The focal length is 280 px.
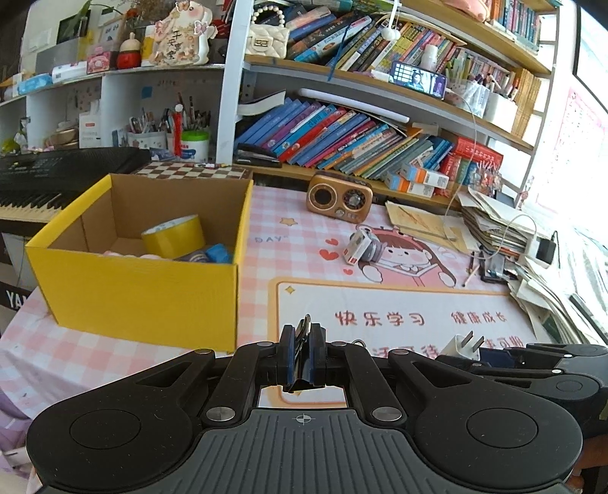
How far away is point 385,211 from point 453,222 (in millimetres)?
211

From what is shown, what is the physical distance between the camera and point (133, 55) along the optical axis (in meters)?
0.51

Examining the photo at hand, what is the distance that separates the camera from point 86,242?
0.31 m

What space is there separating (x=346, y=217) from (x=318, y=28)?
503 millimetres

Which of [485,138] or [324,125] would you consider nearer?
[324,125]

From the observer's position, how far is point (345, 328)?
1.151 ft

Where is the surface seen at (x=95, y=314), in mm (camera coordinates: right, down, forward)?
(-223, 55, 238)

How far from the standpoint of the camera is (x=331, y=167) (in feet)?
2.58

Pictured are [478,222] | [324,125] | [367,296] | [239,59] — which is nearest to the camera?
[367,296]

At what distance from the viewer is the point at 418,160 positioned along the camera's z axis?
76.7cm

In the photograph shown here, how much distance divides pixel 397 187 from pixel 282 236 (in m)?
0.42

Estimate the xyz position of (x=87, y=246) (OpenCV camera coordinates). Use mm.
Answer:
(-306, -22, 313)

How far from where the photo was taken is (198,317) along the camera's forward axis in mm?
252

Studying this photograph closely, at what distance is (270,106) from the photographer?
0.64m

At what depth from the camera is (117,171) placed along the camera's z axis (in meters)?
0.54

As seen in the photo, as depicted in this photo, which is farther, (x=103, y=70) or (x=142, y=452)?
(x=103, y=70)

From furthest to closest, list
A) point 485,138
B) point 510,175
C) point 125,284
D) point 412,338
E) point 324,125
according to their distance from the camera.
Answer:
point 485,138 > point 510,175 > point 324,125 > point 412,338 > point 125,284

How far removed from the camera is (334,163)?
772 millimetres

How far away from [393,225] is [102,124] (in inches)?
34.84

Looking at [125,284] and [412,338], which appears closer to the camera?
[125,284]

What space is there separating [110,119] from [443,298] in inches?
39.26

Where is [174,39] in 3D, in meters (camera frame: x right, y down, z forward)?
(-0.307, -0.526, 0.462)

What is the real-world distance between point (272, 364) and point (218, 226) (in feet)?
1.19
